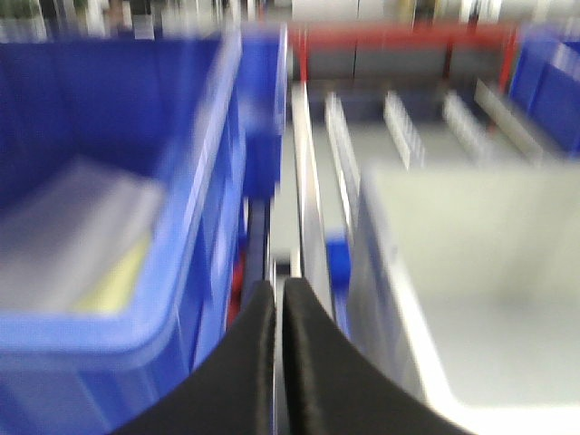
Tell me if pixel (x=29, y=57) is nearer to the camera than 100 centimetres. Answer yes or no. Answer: Yes
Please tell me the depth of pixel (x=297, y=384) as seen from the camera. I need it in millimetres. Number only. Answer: 83
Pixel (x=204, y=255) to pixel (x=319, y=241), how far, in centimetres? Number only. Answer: 34.0
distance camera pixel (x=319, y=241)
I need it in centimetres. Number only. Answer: 67.1
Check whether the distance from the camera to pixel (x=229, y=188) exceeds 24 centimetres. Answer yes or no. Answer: Yes
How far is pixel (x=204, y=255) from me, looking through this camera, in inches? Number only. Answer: 13.9
